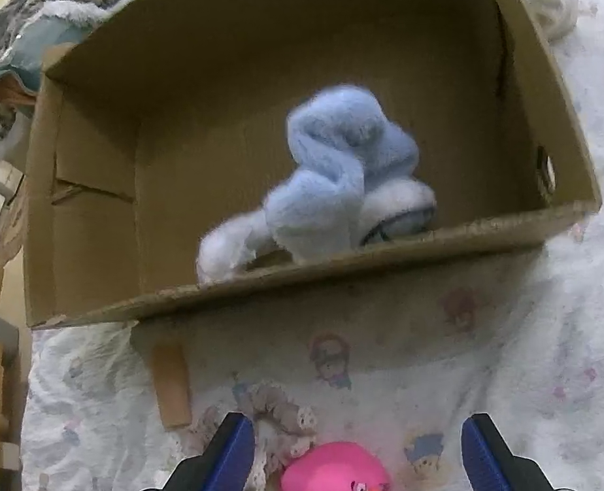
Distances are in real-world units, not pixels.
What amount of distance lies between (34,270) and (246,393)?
5.99 inches

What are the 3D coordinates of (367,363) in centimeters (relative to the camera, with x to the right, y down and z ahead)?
(3.1, 5.7, 18.8)

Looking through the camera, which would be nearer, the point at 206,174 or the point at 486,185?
the point at 486,185

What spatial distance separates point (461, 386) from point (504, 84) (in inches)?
6.17

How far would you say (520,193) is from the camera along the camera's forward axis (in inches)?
7.40

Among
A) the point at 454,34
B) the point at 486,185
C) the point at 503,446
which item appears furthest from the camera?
the point at 454,34

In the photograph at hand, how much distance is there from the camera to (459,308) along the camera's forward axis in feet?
0.593

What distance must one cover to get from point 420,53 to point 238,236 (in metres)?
0.159

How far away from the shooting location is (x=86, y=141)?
0.871 feet

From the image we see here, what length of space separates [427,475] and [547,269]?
0.376 feet

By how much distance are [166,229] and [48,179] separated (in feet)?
0.318

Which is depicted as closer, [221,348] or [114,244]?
[221,348]

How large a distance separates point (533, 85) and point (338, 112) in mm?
79

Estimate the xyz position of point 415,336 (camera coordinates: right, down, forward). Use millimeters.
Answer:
(54, 43, 184)

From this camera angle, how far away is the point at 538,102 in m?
0.132

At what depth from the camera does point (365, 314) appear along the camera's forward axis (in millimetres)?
200

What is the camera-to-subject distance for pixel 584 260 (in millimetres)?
162

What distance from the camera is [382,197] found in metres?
0.181

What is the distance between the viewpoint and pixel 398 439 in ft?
0.528

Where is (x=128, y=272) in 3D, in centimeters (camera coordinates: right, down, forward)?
(-13.0, 1.6, 28.1)

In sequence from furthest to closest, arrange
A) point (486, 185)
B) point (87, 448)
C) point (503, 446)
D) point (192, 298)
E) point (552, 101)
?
1. point (87, 448)
2. point (486, 185)
3. point (192, 298)
4. point (552, 101)
5. point (503, 446)

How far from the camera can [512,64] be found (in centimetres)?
15.6
